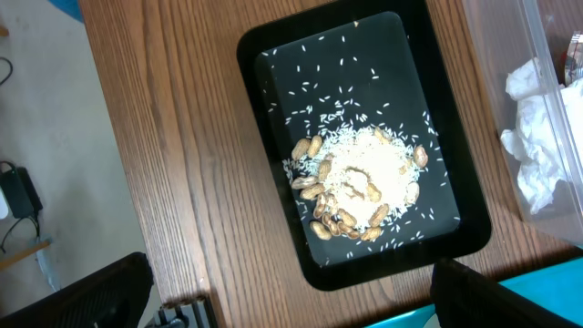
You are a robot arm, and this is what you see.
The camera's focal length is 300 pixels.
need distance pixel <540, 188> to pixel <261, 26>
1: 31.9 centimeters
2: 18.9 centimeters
1: 31.9 centimeters
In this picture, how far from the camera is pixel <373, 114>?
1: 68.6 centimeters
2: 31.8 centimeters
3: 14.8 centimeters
2: 31.8 centimeters
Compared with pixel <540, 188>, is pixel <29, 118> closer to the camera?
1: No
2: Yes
1: No
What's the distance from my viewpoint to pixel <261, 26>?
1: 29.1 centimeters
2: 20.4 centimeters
1: 29.1 centimeters
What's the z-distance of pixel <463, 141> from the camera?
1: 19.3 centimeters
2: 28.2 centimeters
2: 28.2 centimeters
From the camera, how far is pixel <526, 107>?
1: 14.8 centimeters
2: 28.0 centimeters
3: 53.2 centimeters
2: 28.0 centimeters
